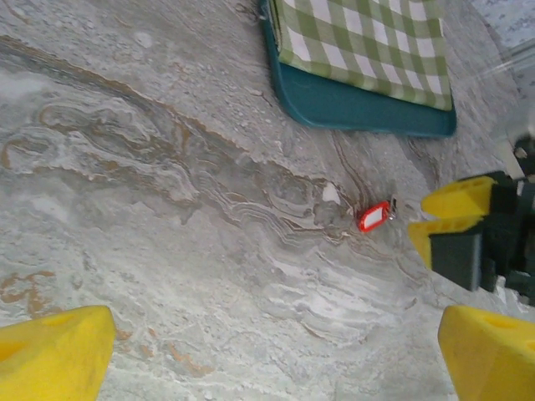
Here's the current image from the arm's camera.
Query: If the tag located at x=375, y=216 is the target, which direction of camera turn would worsen the aim, right or left?
Result: Left
Query: Suppose the picture is rotated 360 degrees. Which side of the gripper would the pouch located at x=359, y=42 then be on, left or right?
Result: Right
